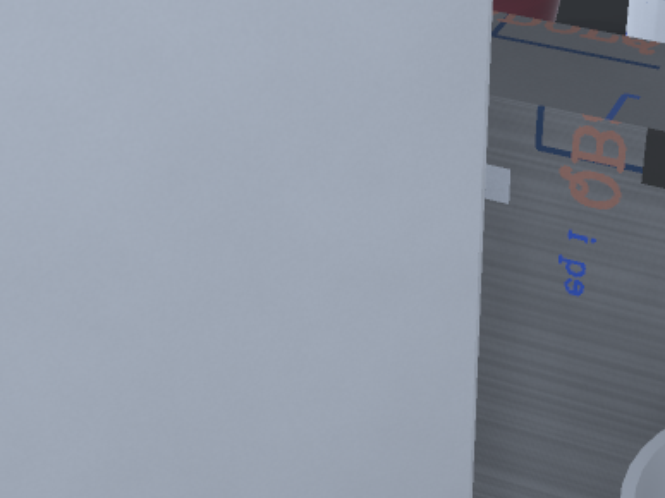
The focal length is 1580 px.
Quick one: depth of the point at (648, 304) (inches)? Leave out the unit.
14.0

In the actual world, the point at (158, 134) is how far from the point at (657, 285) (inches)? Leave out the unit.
5.8

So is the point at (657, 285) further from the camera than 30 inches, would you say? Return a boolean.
false

